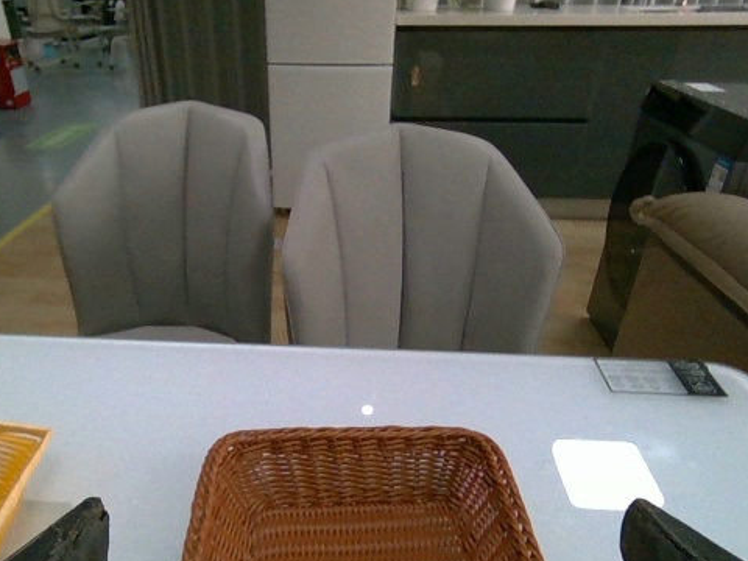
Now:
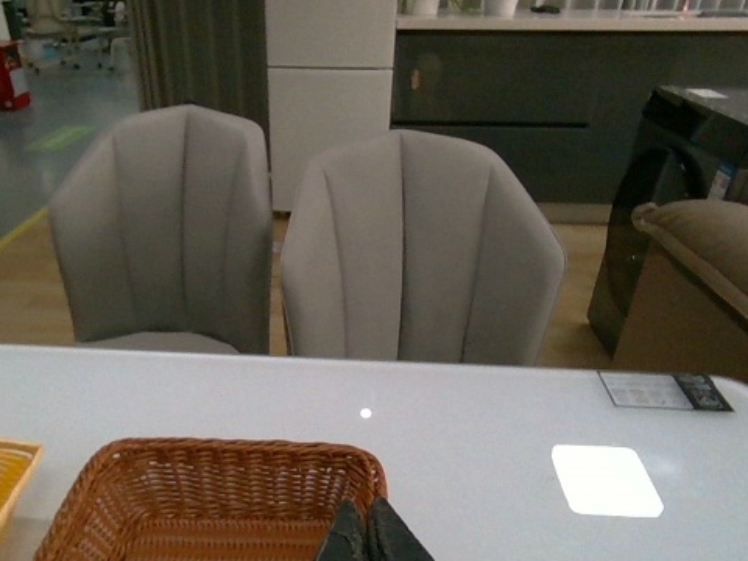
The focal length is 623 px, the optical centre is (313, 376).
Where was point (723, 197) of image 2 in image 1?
[721, 189]
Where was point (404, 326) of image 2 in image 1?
[404, 319]
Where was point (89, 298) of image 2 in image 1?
[93, 292]
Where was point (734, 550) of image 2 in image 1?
[727, 530]
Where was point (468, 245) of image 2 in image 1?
[467, 237]
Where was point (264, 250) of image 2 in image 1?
[265, 245]
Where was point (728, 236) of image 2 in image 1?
[725, 228]
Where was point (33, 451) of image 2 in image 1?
[42, 435]
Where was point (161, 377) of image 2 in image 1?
[165, 367]
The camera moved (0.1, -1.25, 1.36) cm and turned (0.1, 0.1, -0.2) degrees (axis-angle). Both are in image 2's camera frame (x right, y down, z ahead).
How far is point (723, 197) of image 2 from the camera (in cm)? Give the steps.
Match in image 1: (721, 189)
Lens distortion: small
Without the rotation = (721, 189) rotated by (-0.1, -0.1, 0.2) degrees = (720, 192)
Shift in y = 192 - 197 = -5 px, too small to triangulate
Depth by eye ≈ 155.0 cm
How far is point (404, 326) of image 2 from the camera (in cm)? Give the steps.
Match in image 1: (404, 319)
Lens distortion: small
Without the rotation = (404, 319) rotated by (-0.1, -0.1, 0.2) degrees = (403, 320)
Shift in y = 320 - 326 = -6 px, too small to triangulate
Depth by eye ≈ 106.3 cm
